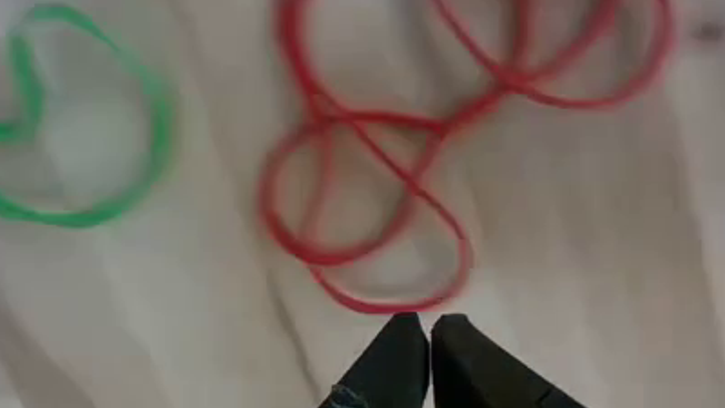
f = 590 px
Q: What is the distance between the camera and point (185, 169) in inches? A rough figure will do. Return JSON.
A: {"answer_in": 5}
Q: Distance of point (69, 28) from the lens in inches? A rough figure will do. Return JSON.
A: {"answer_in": 5}
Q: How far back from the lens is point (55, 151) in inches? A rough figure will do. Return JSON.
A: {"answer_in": 6}
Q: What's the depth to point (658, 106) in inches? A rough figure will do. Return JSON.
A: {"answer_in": 5}
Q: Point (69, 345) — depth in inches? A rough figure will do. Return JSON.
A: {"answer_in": 6}
